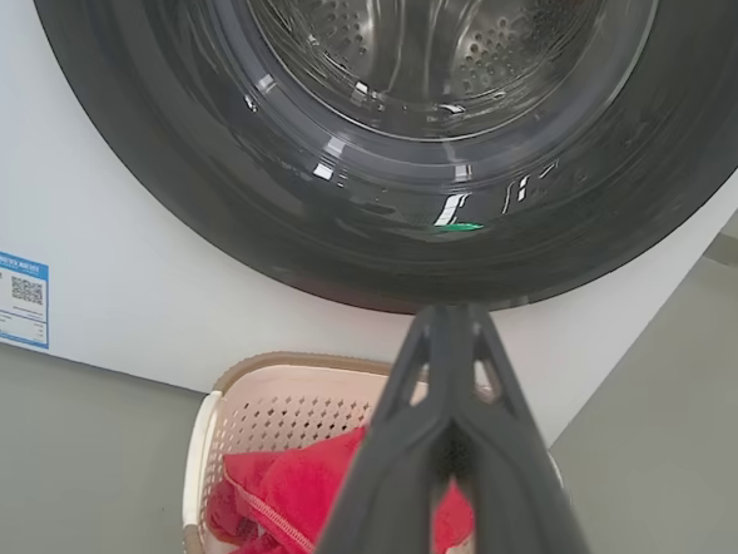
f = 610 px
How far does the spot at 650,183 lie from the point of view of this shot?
443 millimetres
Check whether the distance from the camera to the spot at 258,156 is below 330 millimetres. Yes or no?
no
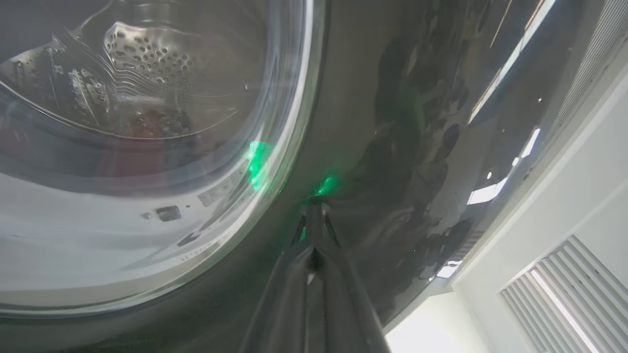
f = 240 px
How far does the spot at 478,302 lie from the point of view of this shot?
2258 millimetres
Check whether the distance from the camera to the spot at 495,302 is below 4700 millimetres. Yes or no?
yes
